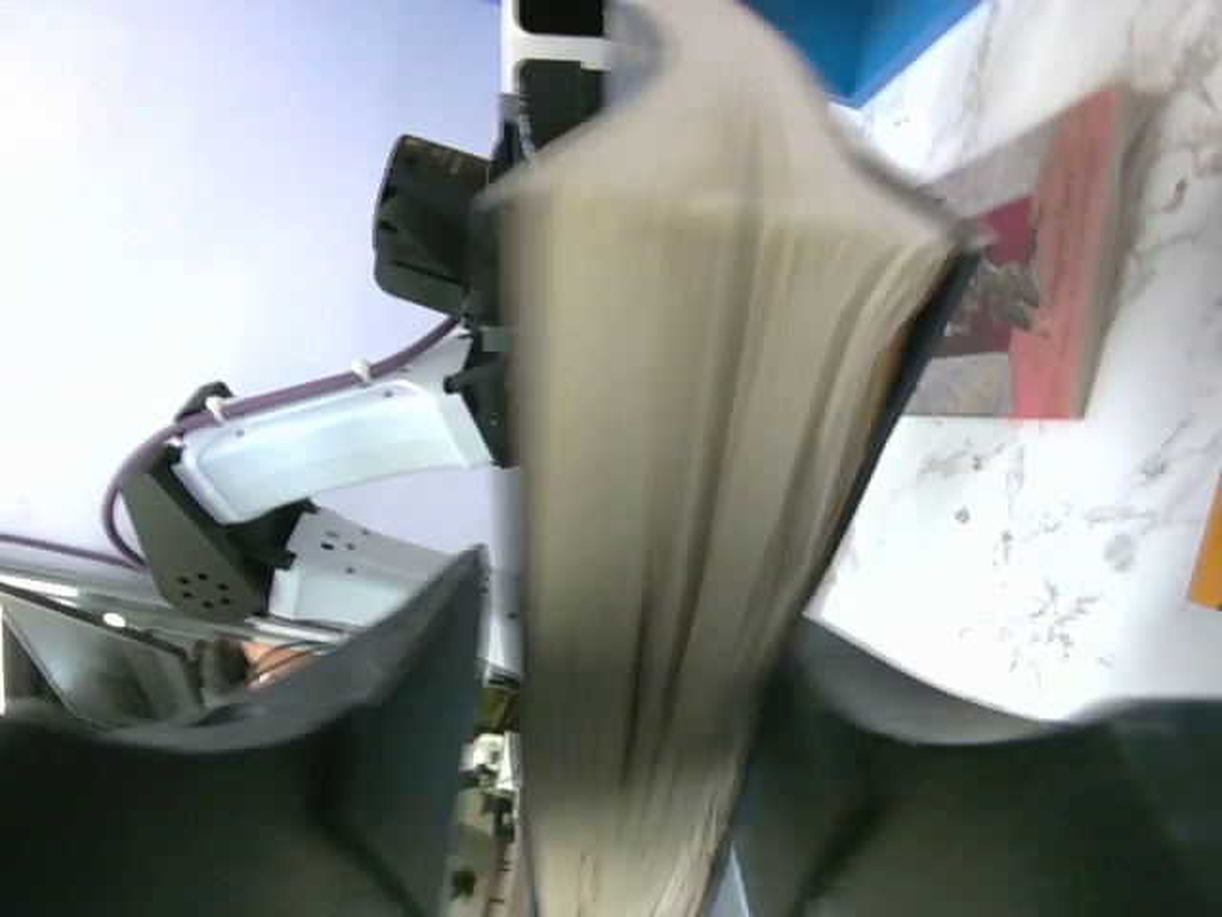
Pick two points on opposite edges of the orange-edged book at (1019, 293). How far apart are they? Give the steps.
Real size ≈ 12.7 cm
Edge pixels: (1001, 415), (1045, 122)
Apparent size = √((1045 - 1001)² + (415 - 122)²) = 296 px
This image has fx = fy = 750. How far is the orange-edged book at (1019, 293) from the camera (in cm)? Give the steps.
Depth = focal length · real size / apparent size = 750 · 12.7 / 296 = 32.2 cm
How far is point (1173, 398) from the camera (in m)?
0.248
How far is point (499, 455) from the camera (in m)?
0.393
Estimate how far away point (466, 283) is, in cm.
34.0
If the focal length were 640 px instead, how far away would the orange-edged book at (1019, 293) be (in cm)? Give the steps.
Depth = focal length · real size / apparent size = 640 · 12.7 / 296 = 27.5 cm
